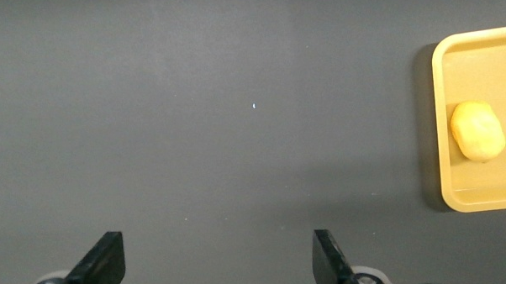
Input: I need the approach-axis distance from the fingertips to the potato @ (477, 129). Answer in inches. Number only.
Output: 10.7
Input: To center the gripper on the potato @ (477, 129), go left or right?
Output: right
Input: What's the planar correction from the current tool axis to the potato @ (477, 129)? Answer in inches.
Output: right: 12.9, up: 1.5
